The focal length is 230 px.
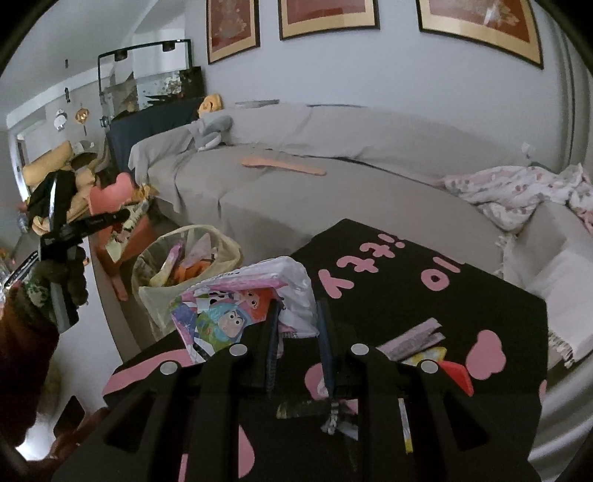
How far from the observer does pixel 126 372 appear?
0.775 ft

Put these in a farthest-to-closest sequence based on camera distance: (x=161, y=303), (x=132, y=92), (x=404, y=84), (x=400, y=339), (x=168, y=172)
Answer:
(x=132, y=92), (x=168, y=172), (x=404, y=84), (x=161, y=303), (x=400, y=339)

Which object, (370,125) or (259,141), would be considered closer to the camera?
(370,125)

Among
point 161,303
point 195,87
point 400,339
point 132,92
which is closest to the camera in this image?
point 400,339

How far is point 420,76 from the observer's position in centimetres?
78.6

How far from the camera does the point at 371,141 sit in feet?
3.12

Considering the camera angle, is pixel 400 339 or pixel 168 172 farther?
pixel 168 172

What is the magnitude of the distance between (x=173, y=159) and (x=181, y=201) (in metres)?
0.50

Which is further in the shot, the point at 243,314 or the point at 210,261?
the point at 210,261

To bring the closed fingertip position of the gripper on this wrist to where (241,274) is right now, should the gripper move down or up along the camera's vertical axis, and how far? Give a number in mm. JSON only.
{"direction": "up", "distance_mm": 23}

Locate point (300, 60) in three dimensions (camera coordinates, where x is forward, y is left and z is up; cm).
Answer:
(111.7, -2.2, 122.9)

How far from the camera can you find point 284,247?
711 millimetres

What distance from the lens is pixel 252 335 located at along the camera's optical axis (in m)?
0.09

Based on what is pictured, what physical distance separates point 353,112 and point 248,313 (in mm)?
1131

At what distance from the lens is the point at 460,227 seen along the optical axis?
558 millimetres

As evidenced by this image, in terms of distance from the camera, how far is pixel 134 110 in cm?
137.9

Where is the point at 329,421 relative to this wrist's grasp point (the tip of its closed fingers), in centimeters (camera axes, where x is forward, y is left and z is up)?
(5.1, -3.1, -13.5)

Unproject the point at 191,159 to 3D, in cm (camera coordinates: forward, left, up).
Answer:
(123.2, 64.9, 55.0)

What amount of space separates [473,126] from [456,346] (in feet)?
3.62

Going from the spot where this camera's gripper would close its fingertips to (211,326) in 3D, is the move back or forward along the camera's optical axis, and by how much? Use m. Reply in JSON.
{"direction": "back", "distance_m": 0.019}

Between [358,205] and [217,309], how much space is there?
630 mm

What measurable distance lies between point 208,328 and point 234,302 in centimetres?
2.1

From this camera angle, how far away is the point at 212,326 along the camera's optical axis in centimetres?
11.0

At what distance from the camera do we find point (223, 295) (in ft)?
0.39

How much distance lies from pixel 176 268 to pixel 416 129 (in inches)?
40.35

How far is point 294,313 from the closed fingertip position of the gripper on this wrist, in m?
0.02

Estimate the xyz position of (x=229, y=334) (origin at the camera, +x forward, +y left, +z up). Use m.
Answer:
(0.109, 0.035, -0.044)
